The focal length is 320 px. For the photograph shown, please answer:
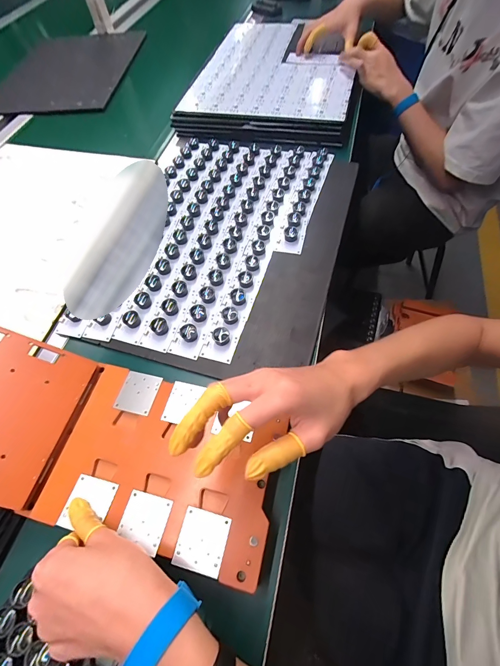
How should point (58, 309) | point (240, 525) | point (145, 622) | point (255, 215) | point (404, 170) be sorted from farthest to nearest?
point (404, 170) > point (255, 215) > point (58, 309) > point (240, 525) > point (145, 622)

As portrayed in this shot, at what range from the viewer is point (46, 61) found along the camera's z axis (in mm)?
961

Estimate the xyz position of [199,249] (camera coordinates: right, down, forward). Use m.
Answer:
(-0.081, -0.132, 0.506)

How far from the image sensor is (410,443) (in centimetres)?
50.1

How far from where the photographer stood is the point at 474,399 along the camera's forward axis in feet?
2.956

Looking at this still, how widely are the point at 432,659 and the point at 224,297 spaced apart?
498 mm

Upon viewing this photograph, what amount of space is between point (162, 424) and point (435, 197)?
0.784m

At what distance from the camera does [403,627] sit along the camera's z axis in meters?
0.379

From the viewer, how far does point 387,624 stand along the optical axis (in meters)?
0.383

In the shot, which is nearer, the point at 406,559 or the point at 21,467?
the point at 21,467

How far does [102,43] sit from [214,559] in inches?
54.18

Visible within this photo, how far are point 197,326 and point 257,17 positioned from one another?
1.157m

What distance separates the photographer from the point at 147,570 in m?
0.248

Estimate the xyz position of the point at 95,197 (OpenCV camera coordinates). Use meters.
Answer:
(-0.287, -0.252, 0.591)

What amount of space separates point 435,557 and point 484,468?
15.2 centimetres

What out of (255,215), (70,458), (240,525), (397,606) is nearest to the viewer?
(240,525)

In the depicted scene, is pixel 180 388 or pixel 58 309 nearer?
pixel 180 388

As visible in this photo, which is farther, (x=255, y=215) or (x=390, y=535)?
(x=255, y=215)

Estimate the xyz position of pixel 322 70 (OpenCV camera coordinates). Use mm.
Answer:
(168, -605, 732)

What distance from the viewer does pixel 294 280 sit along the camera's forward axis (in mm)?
485

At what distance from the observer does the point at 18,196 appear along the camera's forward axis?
0.610 m

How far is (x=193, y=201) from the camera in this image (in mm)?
572

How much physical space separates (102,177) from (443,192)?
74.3 centimetres
